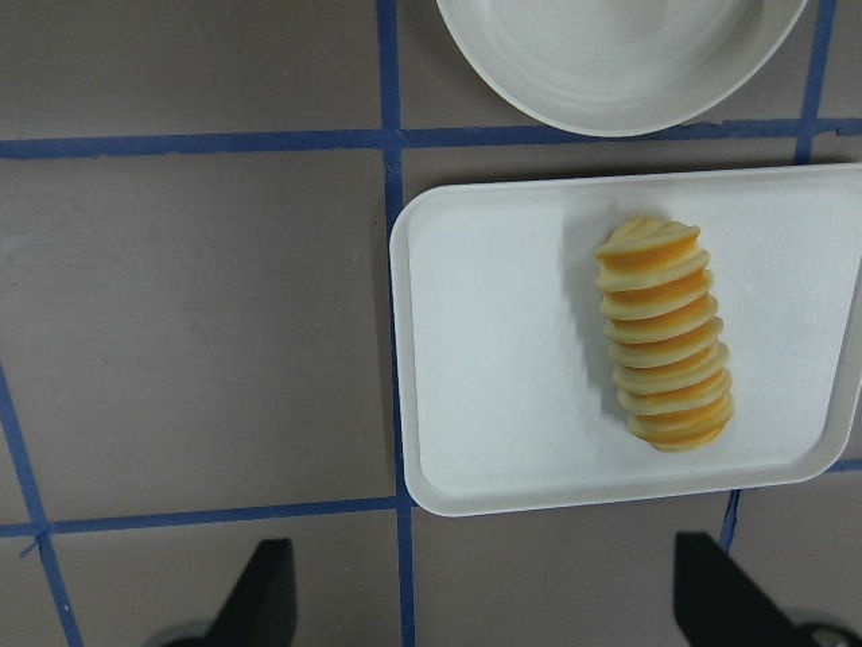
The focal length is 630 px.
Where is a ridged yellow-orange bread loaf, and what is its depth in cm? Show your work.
Pixel: (663, 329)
Edges: (610, 341), (721, 322)
Apparent size = √((721 − 610)² + (341 − 322)²) = 113 px
Physical size ≈ 6.3 cm
Depth = focal length × physical size ÷ apparent size = 630 × 6.3 ÷ 113 = 35.1 cm
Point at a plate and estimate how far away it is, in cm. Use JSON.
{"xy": [513, 418], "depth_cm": 41.0}
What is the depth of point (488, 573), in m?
0.46
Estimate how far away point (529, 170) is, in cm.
35.3
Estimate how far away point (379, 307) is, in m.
0.37
